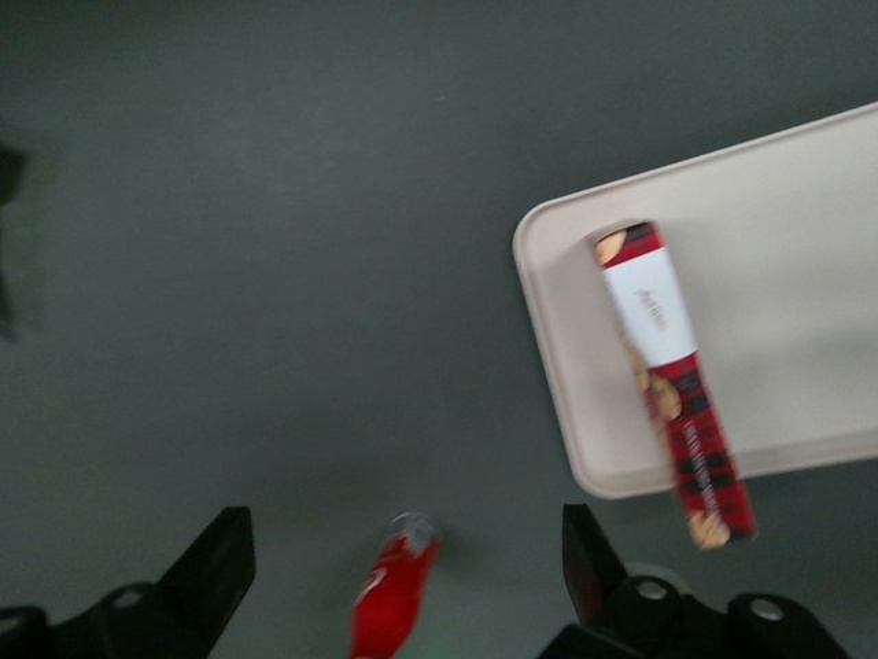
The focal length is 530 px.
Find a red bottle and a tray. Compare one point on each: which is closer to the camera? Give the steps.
Red bottle: at (391, 592), depth ≈ 43.2 cm
Tray: at (810, 221), depth ≈ 38.5 cm
Compare the depths: 38.5 < 43.2
Closer: tray
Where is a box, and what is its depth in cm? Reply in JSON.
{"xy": [672, 378], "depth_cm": 37.3}
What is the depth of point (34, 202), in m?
0.502
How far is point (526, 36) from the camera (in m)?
0.392
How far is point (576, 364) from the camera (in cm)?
44.1
